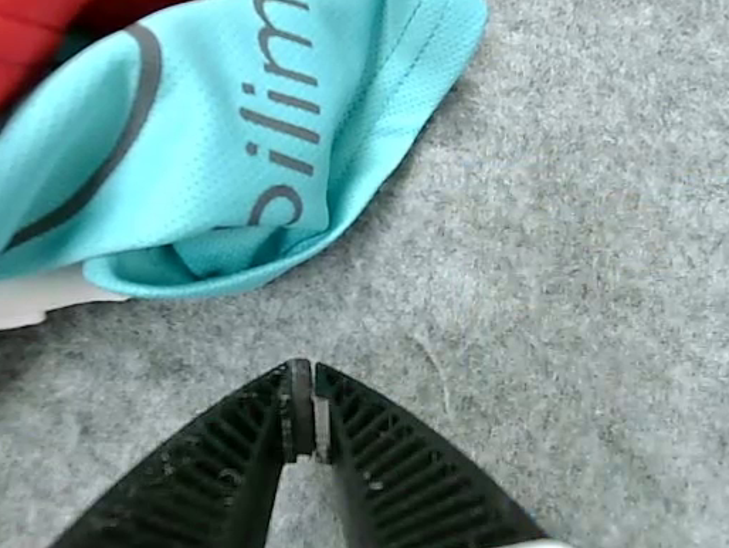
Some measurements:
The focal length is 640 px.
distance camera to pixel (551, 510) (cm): 16.4
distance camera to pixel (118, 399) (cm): 15.3
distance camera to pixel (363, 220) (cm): 17.2
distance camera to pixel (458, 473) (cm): 9.6
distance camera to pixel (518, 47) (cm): 19.1
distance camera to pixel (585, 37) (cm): 19.5
